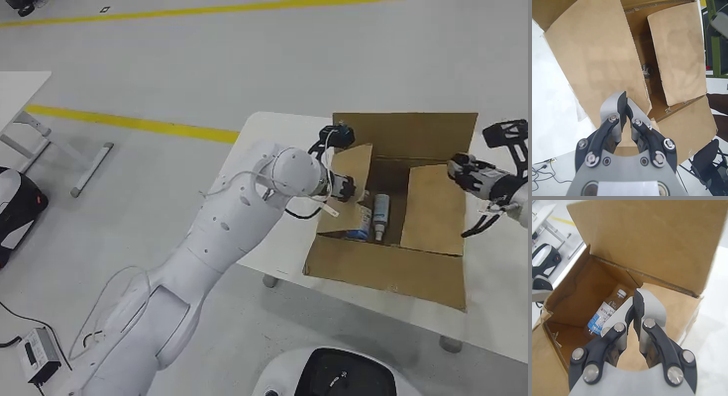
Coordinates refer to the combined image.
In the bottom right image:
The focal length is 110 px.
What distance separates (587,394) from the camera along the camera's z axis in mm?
51

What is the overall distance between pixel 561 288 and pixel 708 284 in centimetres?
39.7

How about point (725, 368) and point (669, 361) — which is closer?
point (669, 361)

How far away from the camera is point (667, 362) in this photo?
2.39 inches

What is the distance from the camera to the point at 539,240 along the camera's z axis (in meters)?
3.180

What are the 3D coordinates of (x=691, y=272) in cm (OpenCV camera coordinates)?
(7.5, -3.1, 13.3)

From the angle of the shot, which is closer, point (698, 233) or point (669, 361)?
point (669, 361)

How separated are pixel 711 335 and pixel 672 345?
0.251 meters

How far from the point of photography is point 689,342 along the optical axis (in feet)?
0.876

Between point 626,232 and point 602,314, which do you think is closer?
point 626,232

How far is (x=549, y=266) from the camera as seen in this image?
1.970 m

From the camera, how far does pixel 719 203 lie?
0.073 metres

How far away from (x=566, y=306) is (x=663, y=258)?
12.14 inches

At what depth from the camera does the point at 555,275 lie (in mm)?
1996

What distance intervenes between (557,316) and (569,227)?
118.20 inches

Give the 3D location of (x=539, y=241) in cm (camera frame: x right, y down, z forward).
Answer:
(-260.4, -161.7, 314.9)

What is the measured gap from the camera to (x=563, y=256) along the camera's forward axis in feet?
6.983
